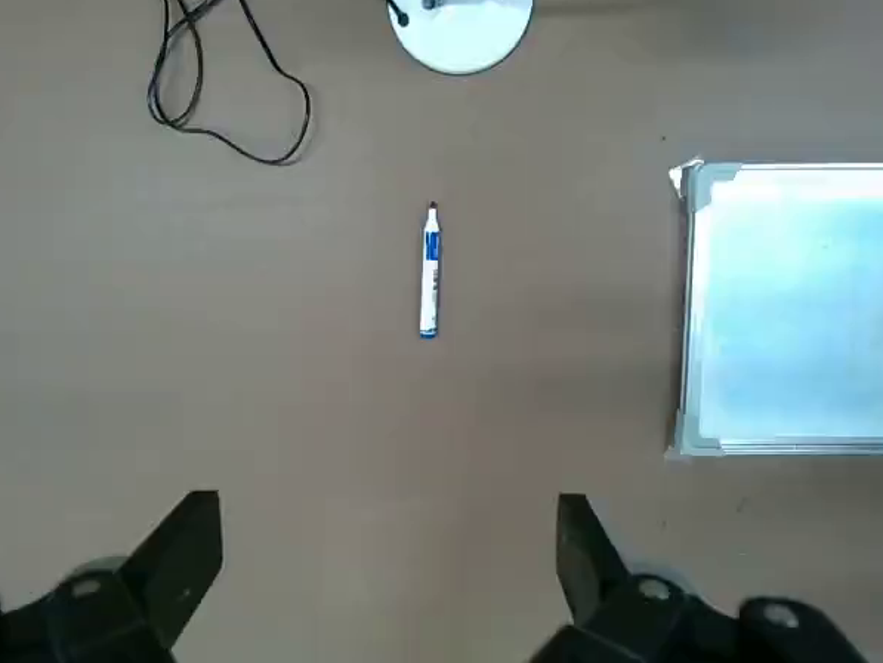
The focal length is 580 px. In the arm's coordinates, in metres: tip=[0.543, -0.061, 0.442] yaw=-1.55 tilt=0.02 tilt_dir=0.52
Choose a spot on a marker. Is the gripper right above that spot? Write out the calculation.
Marker: pixel (431, 230)
Where the gripper would land: (426, 320)
Error right in the image ≈ 0.005 m
Error up in the image ≈ 0.091 m
Image right, in the arm's axes = (cos(yaw), sin(yaw)) = (cos(-1.55), sin(-1.55)) = (0.021, -1.000)
Image up, in the arm's axes = (-sin(yaw), cos(yaw)) = (1.000, 0.021)
Move = error right * image right + error up * image up = 0.005 * (0.021, -1.000) + 0.091 * (1.000, 0.021) = (0.091, -0.003) m
Target = tip + move = (0.543, -0.061) + (0.091, -0.003) = (0.634, -0.064) m
Distance to move = sqrt(0.091^2 + (-0.003)^2) = 0.091 m
Lined up (within 0.02 m)? 0.091 >= 0.02, so no
